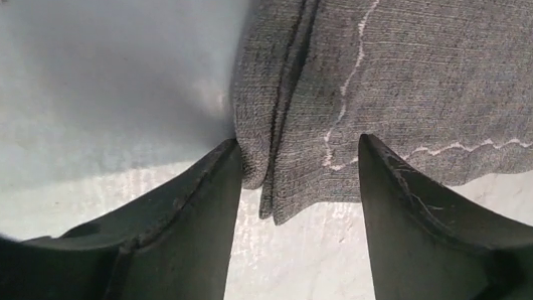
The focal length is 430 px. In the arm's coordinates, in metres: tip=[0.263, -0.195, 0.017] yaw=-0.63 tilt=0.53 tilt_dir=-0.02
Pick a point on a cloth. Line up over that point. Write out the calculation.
Cloth: pixel (487, 21)
Spot straight below the gripper: (289, 136)
Offset right in the image: about 0.087 m
Offset up in the image: about 0.025 m
Image right, in the arm's axes = (cos(yaw), sin(yaw)) = (cos(-0.63), sin(-0.63)) = (0.808, -0.589)
Image up, in the arm's axes = (-sin(yaw), cos(yaw)) = (0.589, 0.808)
Move = offset right * image right + offset up * image up = 0.087 * (0.808, -0.589) + 0.025 * (0.589, 0.808) = (0.085, -0.031) m
Goal = tip + move = (0.263, -0.195) + (0.085, -0.031) = (0.348, -0.226) m
Distance to move = sqrt(0.085^2 + (-0.031)^2) = 0.090 m
Lined up before moving (within 0.02 m)? 0.090 >= 0.02, so no
